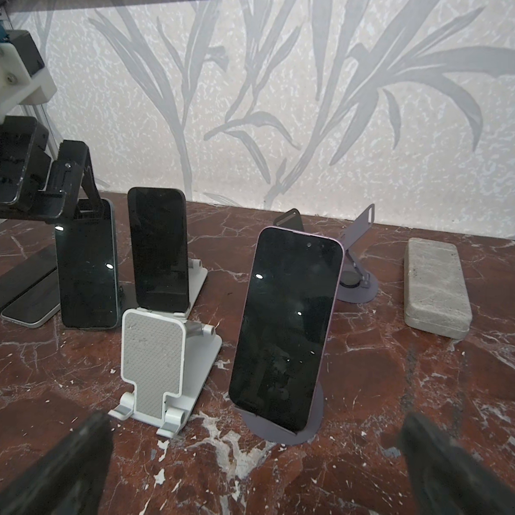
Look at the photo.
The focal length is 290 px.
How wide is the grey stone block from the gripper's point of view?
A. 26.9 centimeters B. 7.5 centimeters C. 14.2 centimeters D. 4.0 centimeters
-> B
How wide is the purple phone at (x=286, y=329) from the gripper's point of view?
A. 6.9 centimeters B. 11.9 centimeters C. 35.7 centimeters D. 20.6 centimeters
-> A
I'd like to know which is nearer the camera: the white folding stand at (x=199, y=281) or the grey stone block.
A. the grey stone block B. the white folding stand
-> A
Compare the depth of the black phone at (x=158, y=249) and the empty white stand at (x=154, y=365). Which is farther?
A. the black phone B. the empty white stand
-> A
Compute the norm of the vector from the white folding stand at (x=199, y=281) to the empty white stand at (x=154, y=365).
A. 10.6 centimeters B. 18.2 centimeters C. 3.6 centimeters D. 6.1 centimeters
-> B
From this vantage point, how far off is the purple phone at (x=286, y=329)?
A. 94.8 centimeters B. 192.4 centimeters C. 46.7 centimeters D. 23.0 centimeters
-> D
